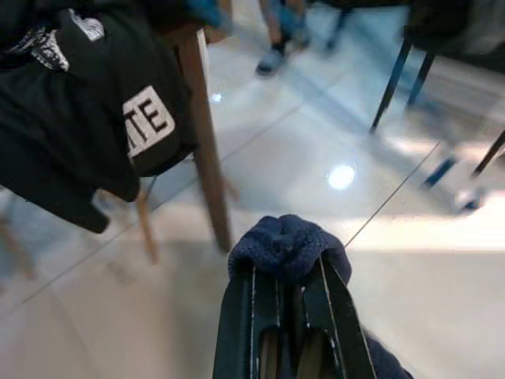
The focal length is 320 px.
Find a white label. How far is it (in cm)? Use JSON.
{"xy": [150, 121], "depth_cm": 43.3}
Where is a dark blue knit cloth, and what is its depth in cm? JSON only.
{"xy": [285, 245], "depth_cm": 8.2}
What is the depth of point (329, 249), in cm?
8.7
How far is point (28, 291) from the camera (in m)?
0.97
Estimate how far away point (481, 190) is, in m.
1.03
